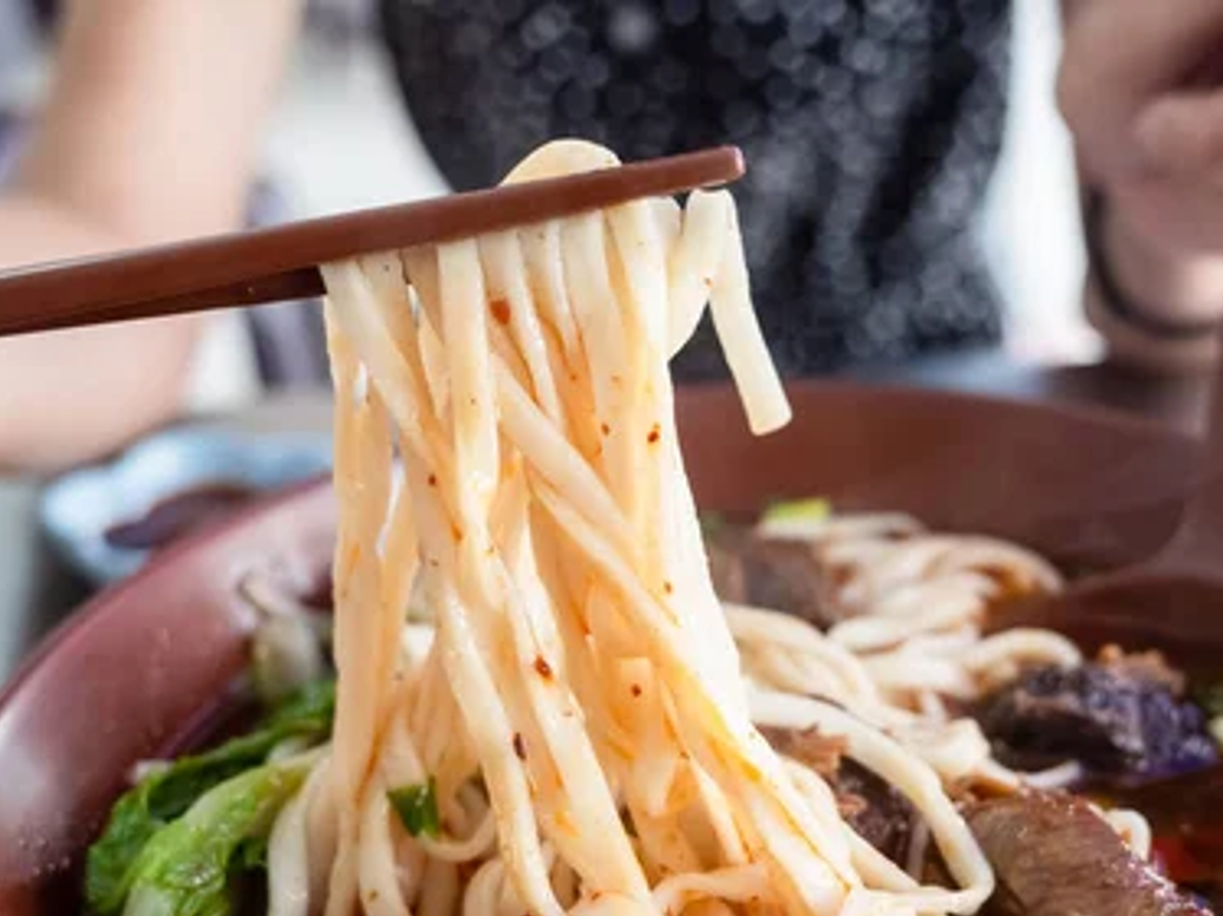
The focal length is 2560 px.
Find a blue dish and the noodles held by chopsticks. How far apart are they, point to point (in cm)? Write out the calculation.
Blue dish: at (161, 482), depth ≈ 53.7 cm
Noodles held by chopsticks: at (616, 704), depth ≈ 37.0 cm
Offset across the image ≈ 11.0 cm
Depth offset = 53.7 - 37.0 = 16.7 cm
Distance = sqrt(offset across the image^2 + depth offset^2) = sqrt(11.0^2 + 16.7^2) = 20.0 cm
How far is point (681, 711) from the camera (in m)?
0.363
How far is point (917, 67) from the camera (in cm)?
63.7
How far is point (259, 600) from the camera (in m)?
0.444
